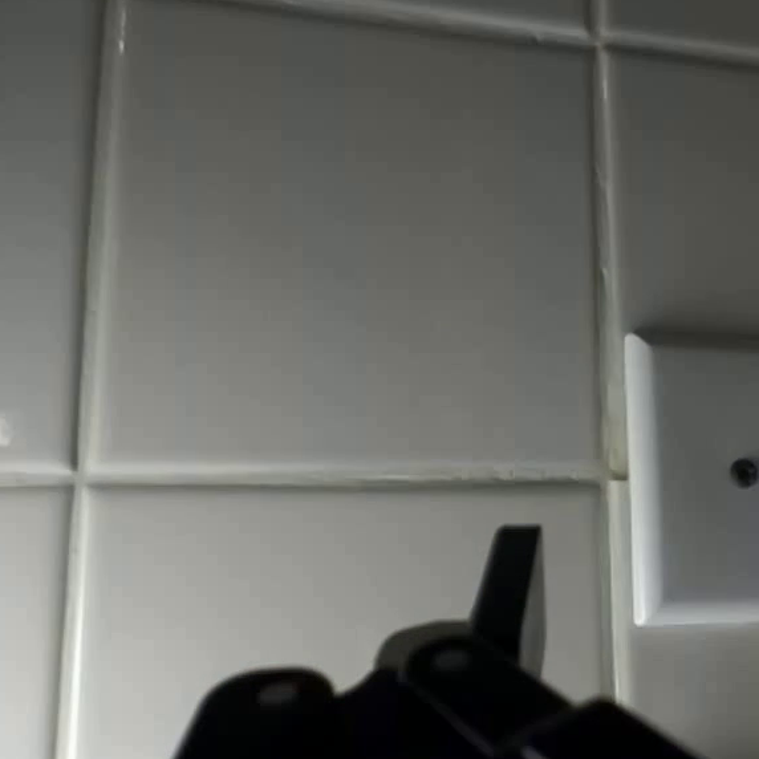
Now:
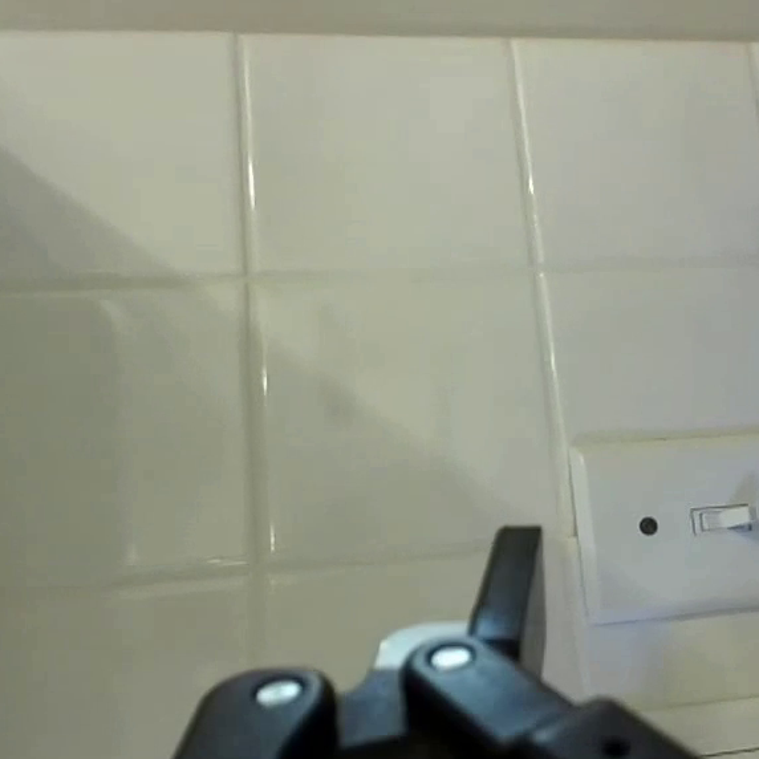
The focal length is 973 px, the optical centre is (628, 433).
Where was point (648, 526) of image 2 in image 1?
[743, 472]
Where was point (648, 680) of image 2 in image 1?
[717, 717]
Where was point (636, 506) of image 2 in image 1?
[727, 440]
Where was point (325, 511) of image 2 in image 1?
[210, 396]
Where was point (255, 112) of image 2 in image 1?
out of view
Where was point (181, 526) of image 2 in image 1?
out of view
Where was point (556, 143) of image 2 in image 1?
out of view
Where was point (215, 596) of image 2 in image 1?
out of view
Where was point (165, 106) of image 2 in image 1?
out of view
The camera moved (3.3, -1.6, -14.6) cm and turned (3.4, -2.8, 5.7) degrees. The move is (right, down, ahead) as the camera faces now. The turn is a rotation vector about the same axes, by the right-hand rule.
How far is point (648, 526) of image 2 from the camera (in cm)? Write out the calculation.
Same point in image 1: (743, 472)
Lens distortion: small
Without the rotation = (743, 472) rotated by (-3.4, 2.8, -5.7) degrees = (798, 516)
Shift in x = 798 - 648 = 150 px
Pixels from centre = 798 - 628 = 170 px
Depth = (focal length × move right - pixels from centre × move ahead) / shift = (973 × 3.3 - 170 × (-14.6)) / 150 = (3210.9 - (-2482)) / 150 = 5692.9 / 150 = 38.0 cm
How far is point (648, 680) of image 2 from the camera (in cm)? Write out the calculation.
Same point in image 1: (717, 717)
Lens distortion: small
Without the rotation = (717, 717) rotated by (-3.4, 2.8, -5.7) degrees = (799, 770)
Shift in x = 799 - 648 = 151 px
Pixels from centre = 799 - 628 = 171 px
Depth = (focal length × move right - pixels from centre × move ahead) / shift = (973 × 3.3 - 171 × (-14.6)) / 151 = (3210.9 - (-2496.6)) / 151 = 5707.5 / 151 = 37.8 cm
